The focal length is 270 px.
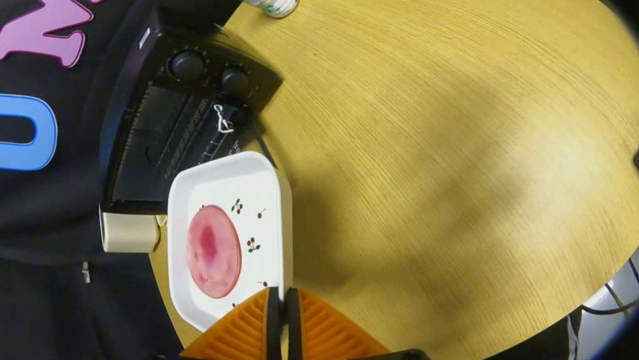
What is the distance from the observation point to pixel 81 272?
0.657 metres

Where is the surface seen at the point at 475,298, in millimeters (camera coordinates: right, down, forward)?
(154, 127, 201)

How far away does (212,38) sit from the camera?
0.880ft

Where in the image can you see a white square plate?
(256, 205)

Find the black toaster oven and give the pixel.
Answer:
(165,139)

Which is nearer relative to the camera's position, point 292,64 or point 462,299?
point 462,299

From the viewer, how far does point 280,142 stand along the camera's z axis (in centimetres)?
36.3

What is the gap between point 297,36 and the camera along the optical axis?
13.92 inches

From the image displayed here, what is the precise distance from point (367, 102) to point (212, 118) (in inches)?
8.61

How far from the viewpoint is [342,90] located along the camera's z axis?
0.304 meters

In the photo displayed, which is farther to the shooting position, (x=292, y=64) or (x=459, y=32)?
(x=292, y=64)

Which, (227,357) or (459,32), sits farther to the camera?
(459,32)

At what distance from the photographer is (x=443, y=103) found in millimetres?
231

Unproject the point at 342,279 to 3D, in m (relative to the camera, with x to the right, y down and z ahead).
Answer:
(0.030, 0.130, 0.292)

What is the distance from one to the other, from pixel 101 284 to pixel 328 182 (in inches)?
40.07

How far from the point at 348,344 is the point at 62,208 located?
1.114 m

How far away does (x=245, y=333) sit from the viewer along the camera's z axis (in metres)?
0.093

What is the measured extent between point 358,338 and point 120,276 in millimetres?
1096

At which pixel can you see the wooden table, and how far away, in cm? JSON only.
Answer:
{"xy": [452, 122], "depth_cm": 22.7}

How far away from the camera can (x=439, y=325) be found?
218mm
